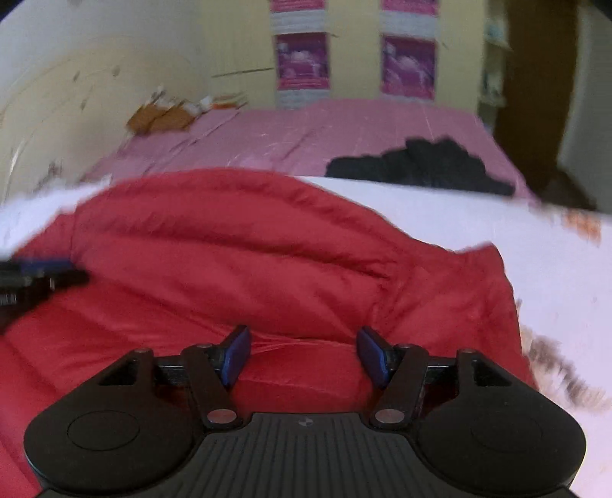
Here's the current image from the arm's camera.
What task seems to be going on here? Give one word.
Folding

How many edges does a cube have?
Twelve edges

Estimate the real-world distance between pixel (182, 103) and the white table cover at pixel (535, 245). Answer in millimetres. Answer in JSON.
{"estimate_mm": 1784}

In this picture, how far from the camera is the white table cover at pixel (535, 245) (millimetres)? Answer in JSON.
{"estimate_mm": 204}

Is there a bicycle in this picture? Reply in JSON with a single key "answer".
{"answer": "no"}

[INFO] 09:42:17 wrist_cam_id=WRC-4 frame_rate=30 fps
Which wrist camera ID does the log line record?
The wrist camera ID is WRC-4.

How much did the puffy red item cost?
Can't tell from the photo.

